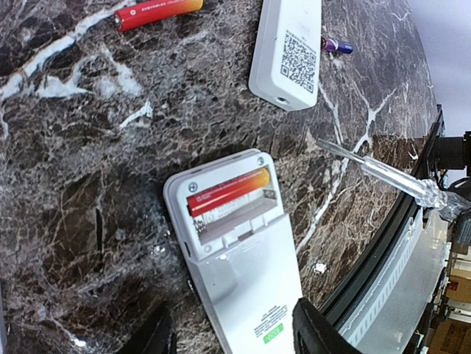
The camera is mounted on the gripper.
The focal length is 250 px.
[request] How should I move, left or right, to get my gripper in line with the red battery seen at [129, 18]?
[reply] left
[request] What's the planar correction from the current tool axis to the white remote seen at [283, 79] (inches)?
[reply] 0.9in right; 3.3in up
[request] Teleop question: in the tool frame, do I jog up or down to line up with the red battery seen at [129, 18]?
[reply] up
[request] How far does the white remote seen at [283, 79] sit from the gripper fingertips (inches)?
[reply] about 4.2in
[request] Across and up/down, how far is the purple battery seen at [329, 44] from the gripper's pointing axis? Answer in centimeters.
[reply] 7.0cm right; 11.2cm up
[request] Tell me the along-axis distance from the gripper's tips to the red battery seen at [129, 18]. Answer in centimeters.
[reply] about 3.9cm
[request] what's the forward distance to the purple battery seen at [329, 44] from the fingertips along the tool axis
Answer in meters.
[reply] about 0.120m
